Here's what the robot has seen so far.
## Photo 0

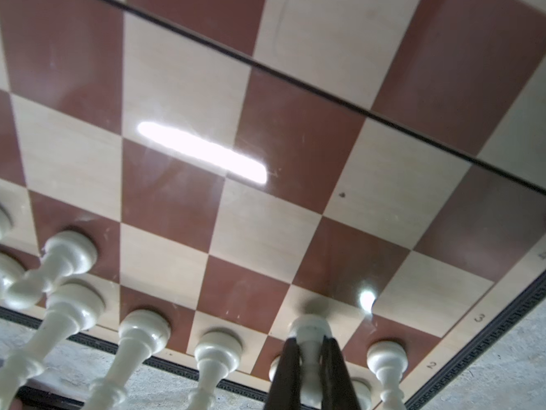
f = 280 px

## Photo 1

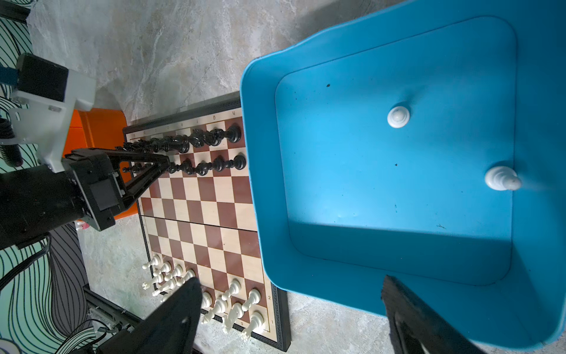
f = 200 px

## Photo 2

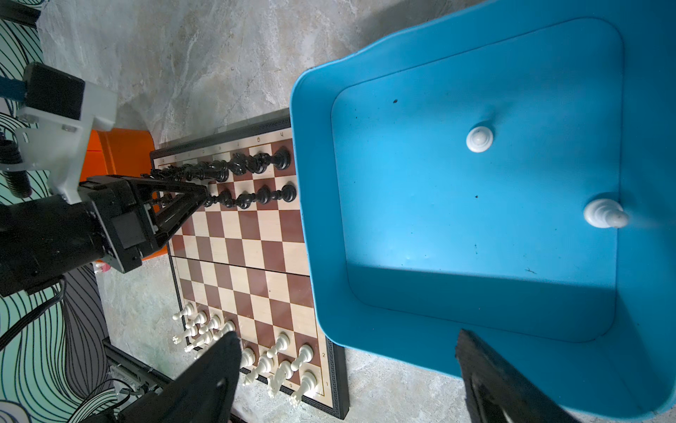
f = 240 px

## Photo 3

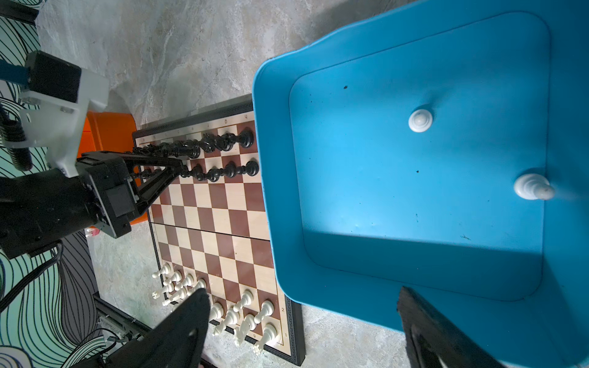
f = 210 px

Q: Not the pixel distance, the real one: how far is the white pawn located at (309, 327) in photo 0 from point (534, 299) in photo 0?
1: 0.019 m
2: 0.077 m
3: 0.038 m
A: 2: 0.077 m
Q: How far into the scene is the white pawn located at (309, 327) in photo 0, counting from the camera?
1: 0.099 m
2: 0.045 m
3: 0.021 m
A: 1: 0.099 m
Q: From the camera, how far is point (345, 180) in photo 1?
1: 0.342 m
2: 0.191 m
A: 2: 0.191 m
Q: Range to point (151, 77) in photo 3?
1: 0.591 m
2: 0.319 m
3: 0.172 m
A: 2: 0.319 m
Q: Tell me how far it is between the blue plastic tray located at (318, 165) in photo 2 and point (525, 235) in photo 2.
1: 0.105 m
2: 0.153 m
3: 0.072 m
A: 2: 0.153 m
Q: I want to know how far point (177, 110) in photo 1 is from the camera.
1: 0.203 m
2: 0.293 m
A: 2: 0.293 m
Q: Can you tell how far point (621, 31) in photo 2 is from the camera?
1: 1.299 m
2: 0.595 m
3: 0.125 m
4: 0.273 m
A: 3: 0.125 m
